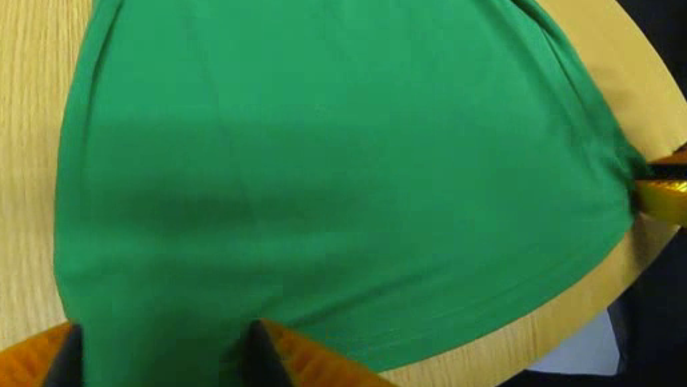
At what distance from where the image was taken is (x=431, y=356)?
0.525 feet

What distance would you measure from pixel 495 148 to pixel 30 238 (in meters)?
0.217

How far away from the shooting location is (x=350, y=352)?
0.147 meters

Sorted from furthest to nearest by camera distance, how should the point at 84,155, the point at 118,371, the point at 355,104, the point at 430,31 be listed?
the point at 430,31
the point at 355,104
the point at 84,155
the point at 118,371

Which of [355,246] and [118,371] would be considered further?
[355,246]

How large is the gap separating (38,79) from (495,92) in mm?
241

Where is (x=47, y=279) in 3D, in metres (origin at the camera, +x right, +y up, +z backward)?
(-0.095, -0.036, -0.115)

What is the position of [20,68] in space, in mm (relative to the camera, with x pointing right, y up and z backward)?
(-137, 64, -139)

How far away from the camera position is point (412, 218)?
17.7 centimetres

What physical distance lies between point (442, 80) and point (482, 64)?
0.044 meters

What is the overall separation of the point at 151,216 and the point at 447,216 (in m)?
0.123

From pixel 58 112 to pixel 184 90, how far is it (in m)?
0.055

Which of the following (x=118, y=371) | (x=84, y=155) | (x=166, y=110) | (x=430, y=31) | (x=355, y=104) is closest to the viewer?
(x=118, y=371)

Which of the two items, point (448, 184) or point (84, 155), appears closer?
point (84, 155)

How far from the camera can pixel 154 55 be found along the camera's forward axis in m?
0.165

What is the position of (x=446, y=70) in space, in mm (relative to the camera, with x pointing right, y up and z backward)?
(62, 74, -229)

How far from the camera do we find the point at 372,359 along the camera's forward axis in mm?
149

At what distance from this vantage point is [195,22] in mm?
182

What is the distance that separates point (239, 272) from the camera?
140 mm

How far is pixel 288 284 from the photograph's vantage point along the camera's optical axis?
0.146 meters

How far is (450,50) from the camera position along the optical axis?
239 mm

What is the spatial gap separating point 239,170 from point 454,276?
0.336 feet

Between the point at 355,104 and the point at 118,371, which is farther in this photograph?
the point at 355,104
